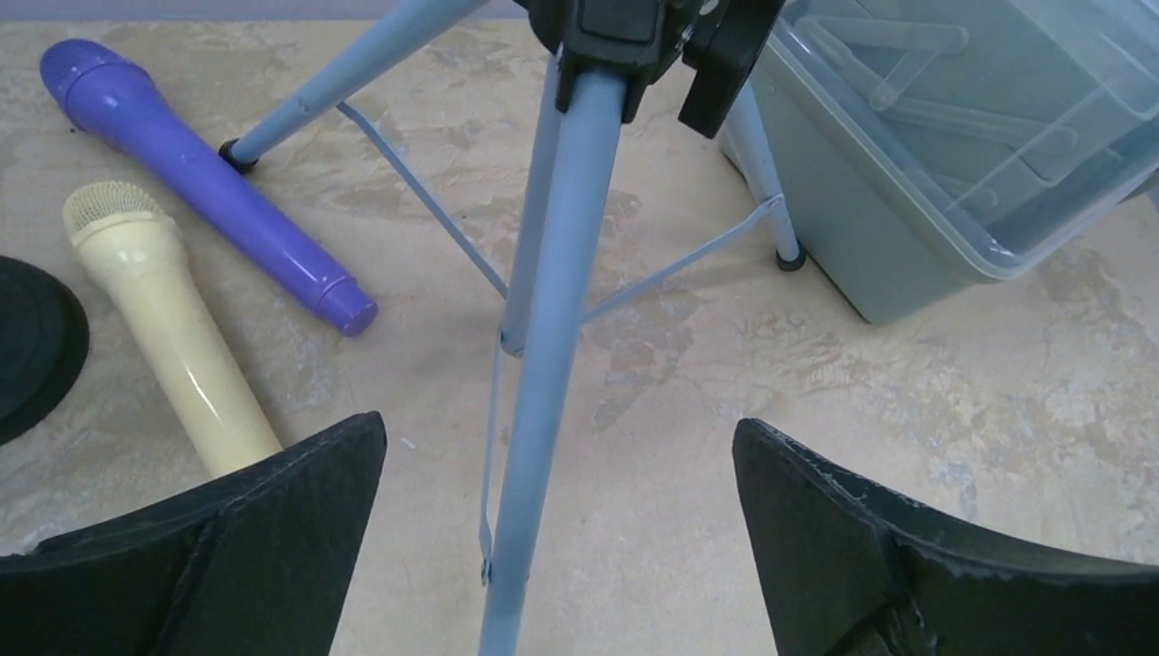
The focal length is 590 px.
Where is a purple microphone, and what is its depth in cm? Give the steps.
Position in the image: (103, 89)
Opposite edges: (49, 50), (376, 307)
Span in the image = √((376 − 49)² + (307 − 50)²) = 416 px
True span ≈ 22.9 cm
Depth = focal length × true span ÷ span in the image = 590 × 22.9 ÷ 416 = 32.5 cm
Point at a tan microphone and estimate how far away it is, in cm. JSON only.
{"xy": [122, 231], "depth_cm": 29.3}
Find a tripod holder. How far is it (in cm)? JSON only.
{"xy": [617, 41], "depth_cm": 11.1}
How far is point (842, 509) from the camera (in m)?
0.087
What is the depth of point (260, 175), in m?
0.370
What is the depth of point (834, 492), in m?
0.093
